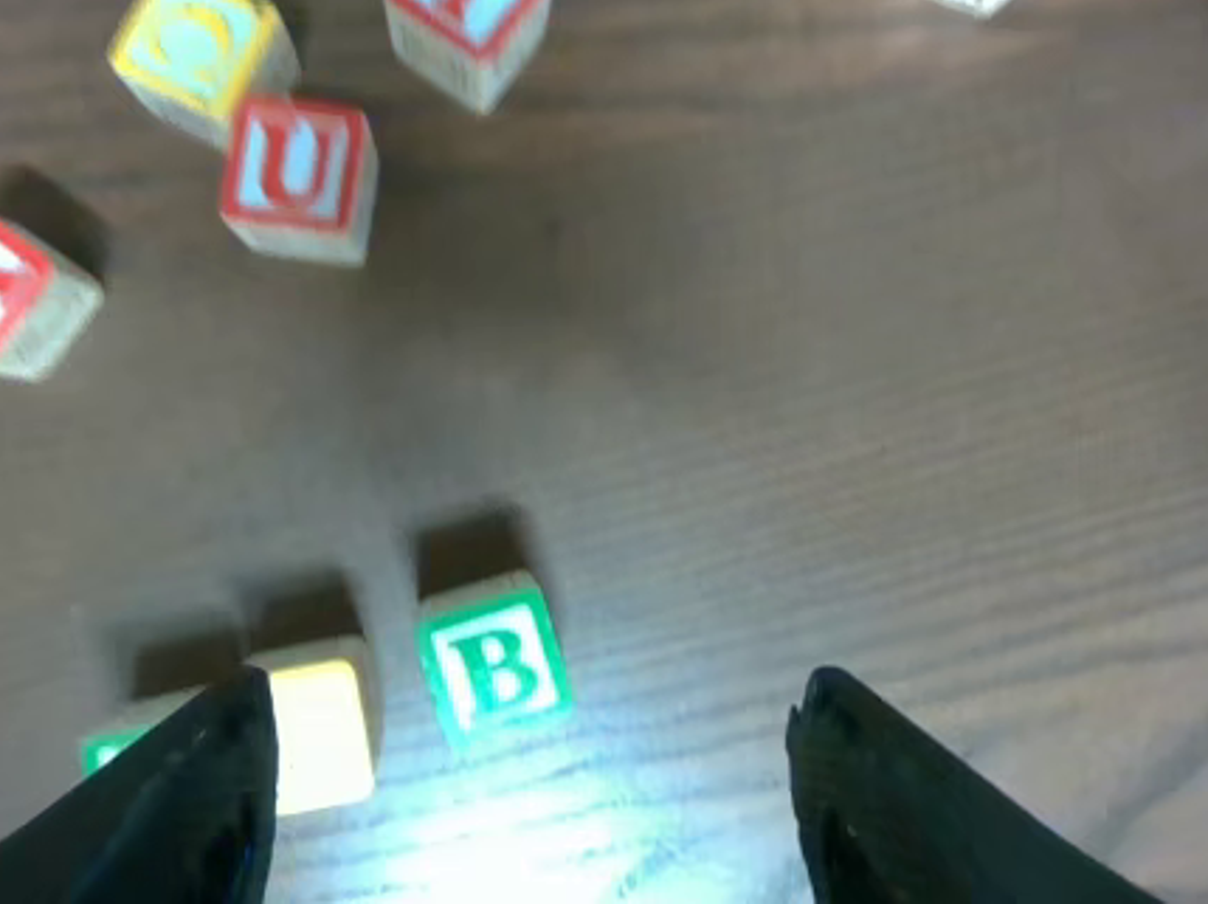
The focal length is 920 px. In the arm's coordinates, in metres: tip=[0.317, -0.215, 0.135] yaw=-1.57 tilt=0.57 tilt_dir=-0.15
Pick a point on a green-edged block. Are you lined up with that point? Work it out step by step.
Green-edged block: at (494, 663)
Going straight down, the gripper lands at: (474, 598)
Offset right in the image ≈ 0.005 m
Offset up in the image ≈ -0.014 m
Image right, in the arm's axes = (cos(yaw), sin(yaw)) = (cos(-1.57), sin(-1.57)) = (0.001, -1.000)
Image up, in the arm's axes = (-sin(yaw), cos(yaw)) = (1.000, 0.001)
Move = offset right × image right + offset up × image up = 0.005 × (0.001, -1.000) + (-0.014) × (1.000, 0.001) = (-0.014, -0.005) m
New position = tip + move = (0.317, -0.215) + (-0.014, -0.005) = (0.303, -0.220) m
Distance to move = √((-0.014)² + (-0.005)²) = 0.015 m
Lined up (within 0.02 m)? 0.015 < 0.02, so yes
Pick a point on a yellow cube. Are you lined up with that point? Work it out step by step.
Yellow cube: at (204, 49)
Going straight down, the gripper lands at: (474, 598)
Offset right in the image ≈ -0.063 m
Offset up in the image ≈ 0.124 m
Image right, in the arm's axes = (cos(yaw), sin(yaw)) = (cos(-1.57), sin(-1.57)) = (0.001, -1.000)
Image up, in the arm's axes = (-sin(yaw), cos(yaw)) = (1.000, 0.001)
Move = offset right × image right + offset up × image up = -0.063 × (0.001, -1.000) + 0.124 × (1.000, 0.001) = (0.124, 0.063) m
New position = tip + move = (0.317, -0.215) + (0.124, 0.063) = (0.441, -0.152) m
Distance to move = √(0.124² + 0.063²) = 0.139 m
Lined up (within 0.02 m)? 0.139 ≥ 0.02, so no
